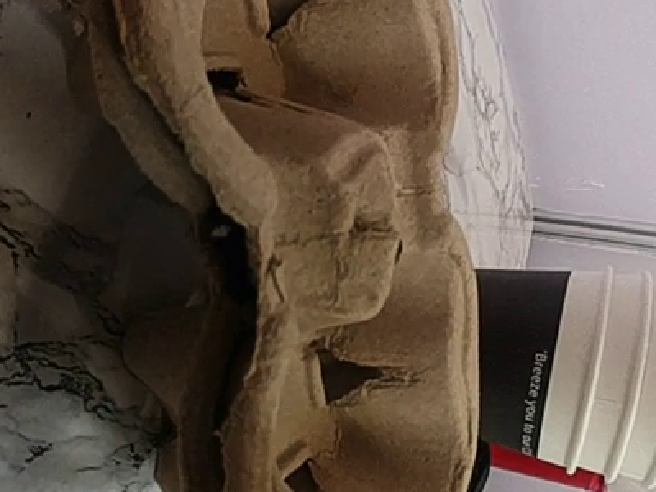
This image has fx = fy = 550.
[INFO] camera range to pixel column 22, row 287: 0.105 meters
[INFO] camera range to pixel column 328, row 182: 0.096 meters
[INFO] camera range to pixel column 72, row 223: 0.115 meters
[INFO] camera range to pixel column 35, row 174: 0.105 meters
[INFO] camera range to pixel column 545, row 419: 0.189 meters
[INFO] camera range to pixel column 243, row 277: 0.087 meters
